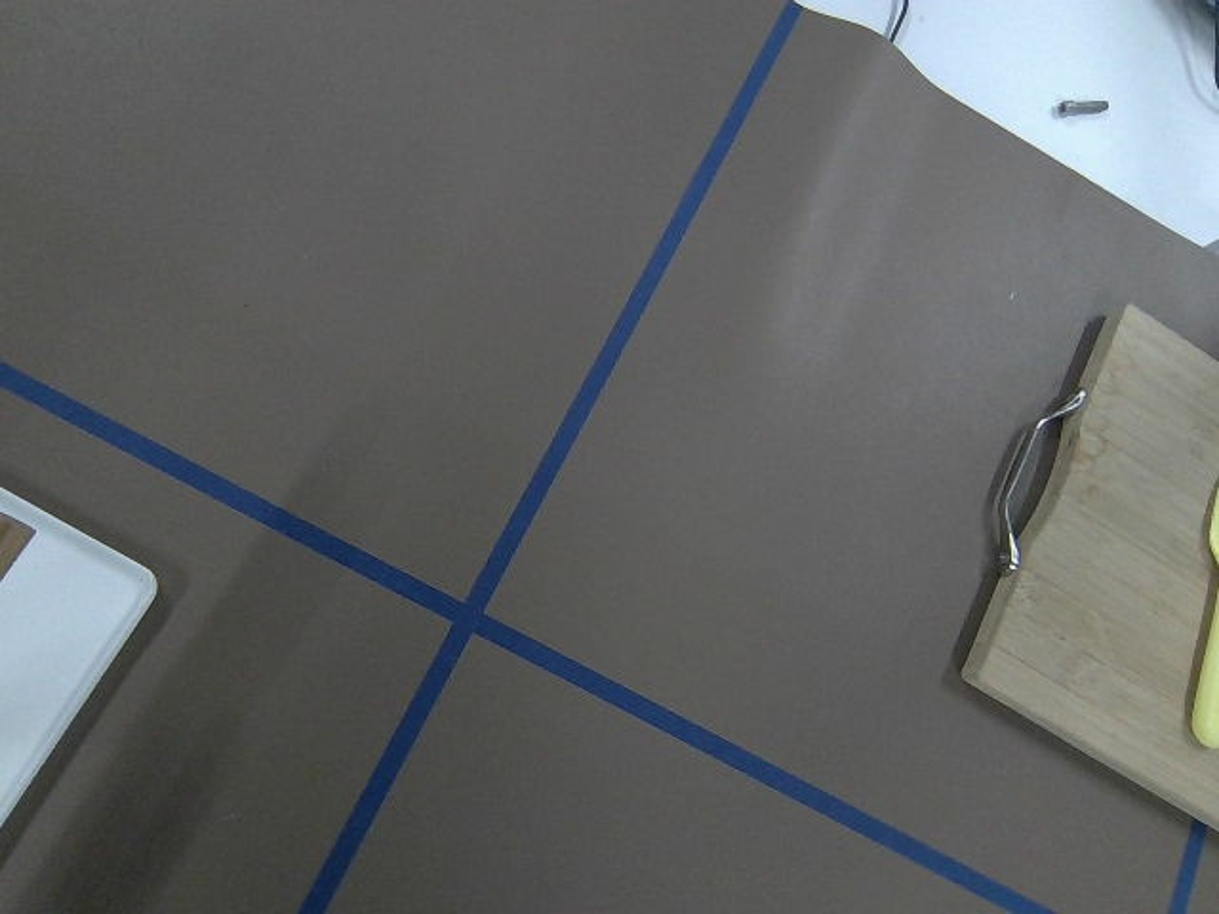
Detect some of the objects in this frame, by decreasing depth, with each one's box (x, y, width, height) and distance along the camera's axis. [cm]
wooden cutting board: [964, 307, 255, 519]; 46.3 cm
yellow utensil: [1192, 489, 27, 259]; 46.1 cm
white tray: [0, 489, 156, 334]; 38.2 cm

